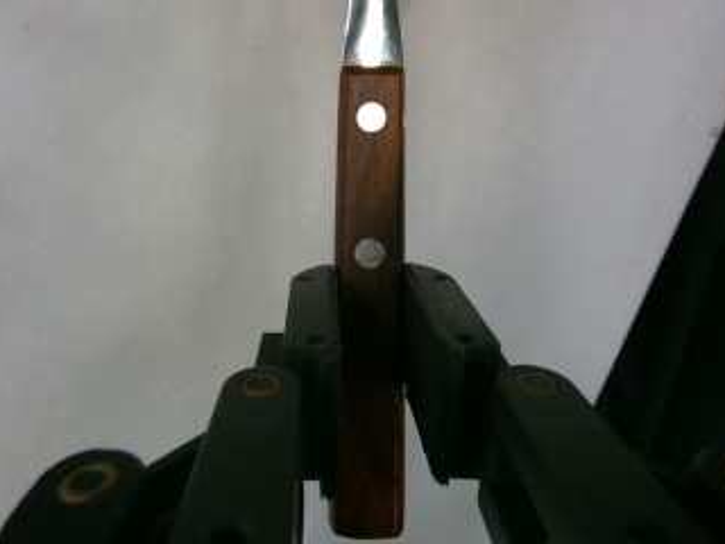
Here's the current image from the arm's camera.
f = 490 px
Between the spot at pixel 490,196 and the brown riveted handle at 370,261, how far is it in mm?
78
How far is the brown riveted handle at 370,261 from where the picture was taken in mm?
88
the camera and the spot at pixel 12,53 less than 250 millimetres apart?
yes
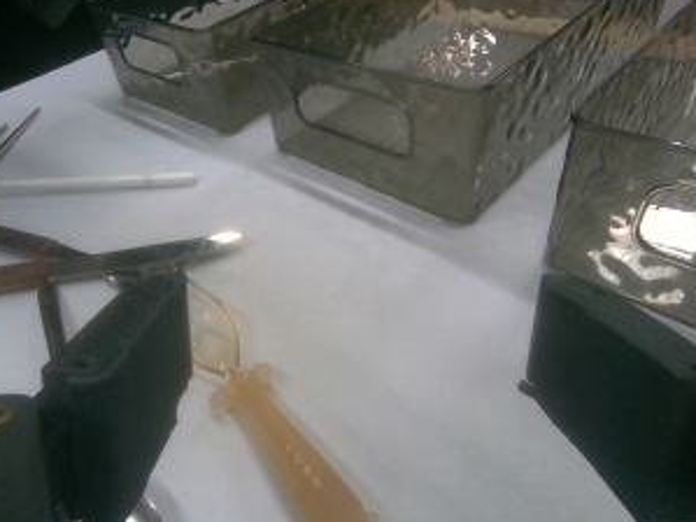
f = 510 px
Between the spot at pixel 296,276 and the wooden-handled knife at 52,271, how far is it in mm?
133
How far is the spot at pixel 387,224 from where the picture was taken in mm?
280
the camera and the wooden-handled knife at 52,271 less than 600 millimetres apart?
yes
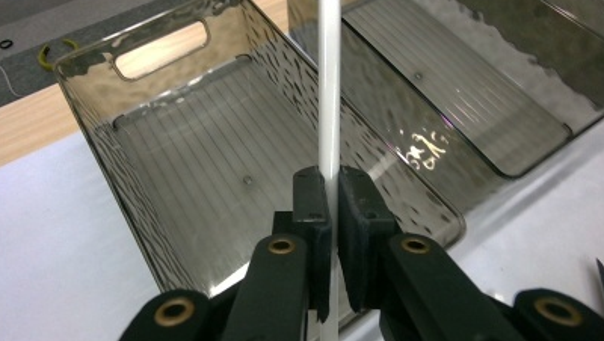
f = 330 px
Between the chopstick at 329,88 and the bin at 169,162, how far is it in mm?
226
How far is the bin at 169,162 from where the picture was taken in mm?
282
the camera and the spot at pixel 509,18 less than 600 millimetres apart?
yes
